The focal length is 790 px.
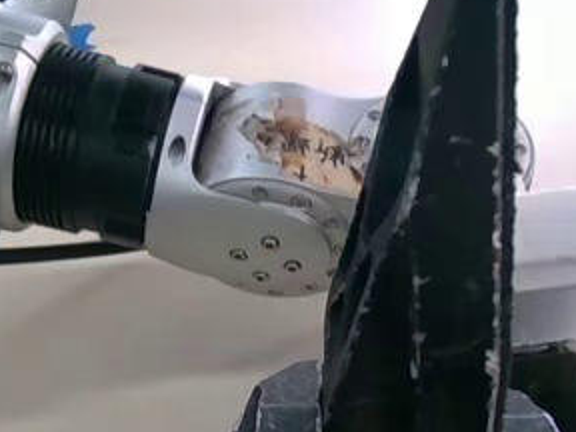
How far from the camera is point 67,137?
0.239 meters

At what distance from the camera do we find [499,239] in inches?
2.42

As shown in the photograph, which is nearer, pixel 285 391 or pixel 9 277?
pixel 285 391

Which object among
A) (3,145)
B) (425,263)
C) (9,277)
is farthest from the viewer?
(9,277)

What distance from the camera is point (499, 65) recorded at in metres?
0.063

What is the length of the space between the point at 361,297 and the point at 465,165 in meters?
0.013

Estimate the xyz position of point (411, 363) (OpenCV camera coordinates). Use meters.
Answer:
(0.010, 0.012, 0.062)

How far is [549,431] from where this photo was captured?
0.073 m

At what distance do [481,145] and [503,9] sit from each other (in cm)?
1.1

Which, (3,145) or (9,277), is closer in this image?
(3,145)

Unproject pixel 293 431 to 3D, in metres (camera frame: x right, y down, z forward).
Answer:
(0.001, 0.020, 0.071)

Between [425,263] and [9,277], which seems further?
[9,277]

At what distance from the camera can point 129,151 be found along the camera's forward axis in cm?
23.9

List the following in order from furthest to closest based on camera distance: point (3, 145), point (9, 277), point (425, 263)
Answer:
1. point (9, 277)
2. point (3, 145)
3. point (425, 263)

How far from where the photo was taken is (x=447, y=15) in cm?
6.4

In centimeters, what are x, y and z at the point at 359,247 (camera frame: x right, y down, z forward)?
(0.6, 0.3, 6.8)

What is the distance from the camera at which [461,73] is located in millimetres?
63

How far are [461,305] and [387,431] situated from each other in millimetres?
13

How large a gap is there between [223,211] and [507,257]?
0.588ft

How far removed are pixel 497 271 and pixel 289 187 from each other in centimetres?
17.2

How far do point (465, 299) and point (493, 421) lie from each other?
0.44 inches

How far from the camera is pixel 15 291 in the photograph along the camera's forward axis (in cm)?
31.1

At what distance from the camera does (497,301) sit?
6.1 centimetres
